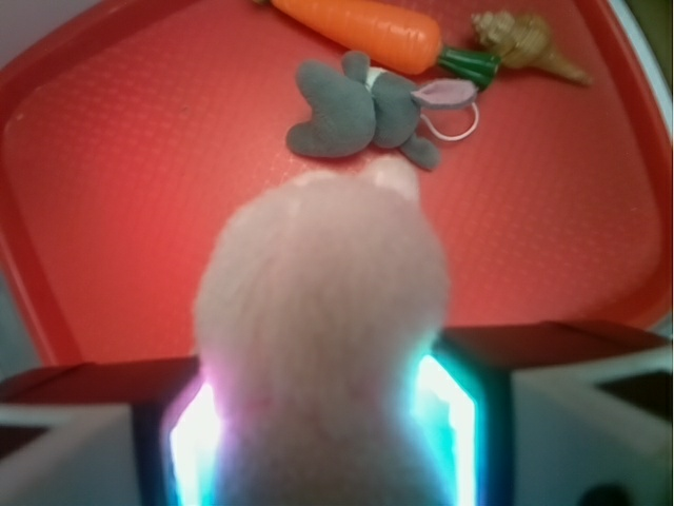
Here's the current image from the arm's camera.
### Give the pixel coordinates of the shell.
(x=527, y=42)

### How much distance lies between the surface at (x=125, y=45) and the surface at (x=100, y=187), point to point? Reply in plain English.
Looks like 89 mm.

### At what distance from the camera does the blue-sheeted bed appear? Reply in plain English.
I can't tell, because I don't see any blue-sheeted bed.

